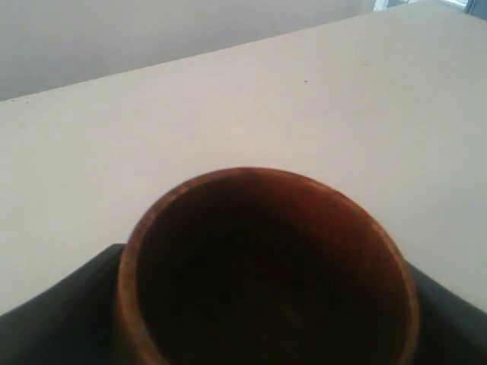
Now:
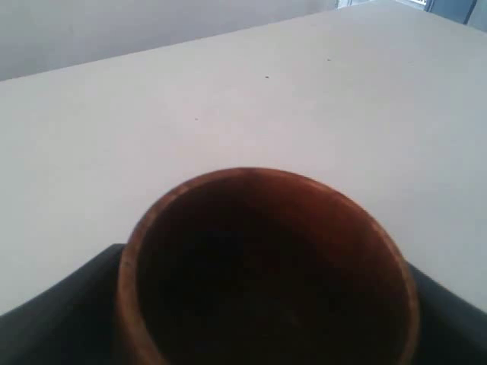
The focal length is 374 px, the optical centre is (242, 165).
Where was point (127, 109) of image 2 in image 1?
[175, 108]
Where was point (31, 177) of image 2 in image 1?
[98, 169]
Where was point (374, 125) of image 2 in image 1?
[404, 126]
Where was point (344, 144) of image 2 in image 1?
[374, 144]
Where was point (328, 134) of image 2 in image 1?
[359, 135]
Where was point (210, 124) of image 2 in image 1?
[249, 123]
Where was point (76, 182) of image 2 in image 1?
[135, 174]
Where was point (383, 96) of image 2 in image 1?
[415, 98]
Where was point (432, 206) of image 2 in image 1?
[455, 205]
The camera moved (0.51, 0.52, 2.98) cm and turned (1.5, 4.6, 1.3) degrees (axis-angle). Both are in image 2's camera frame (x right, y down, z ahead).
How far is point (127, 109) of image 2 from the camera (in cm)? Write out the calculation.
In image 1: (175, 108)
Lens distortion: small
With the camera's turn undone = (175, 108) rotated by (-1.5, -4.6, -1.3) degrees = (143, 119)
Shift in x = 143 - 127 = 16 px
Pixels from centre = 143 - 242 = -99 px
Depth = (focal length * move right - pixels from centre * move ahead) / shift = (374 * 0.51 - (-99) * 2.98) / 16 = (190.74 - (-295.02)) / 16 = 485.76 / 16 = 30.4 cm
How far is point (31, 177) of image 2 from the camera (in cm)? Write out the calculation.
In image 1: (98, 169)
Lens distortion: small
With the camera's turn undone = (98, 169) rotated by (-1.5, -4.6, -1.3) degrees = (62, 183)
Shift in x = 62 - 31 = 31 px
Pixels from centre = 62 - 242 = -180 px
Depth = (focal length * move right - pixels from centre * move ahead) / shift = (374 * 0.51 - (-180) * 2.98) / 31 = (190.74 - (-536.4)) / 31 = 727.14 / 31 = 23.5 cm
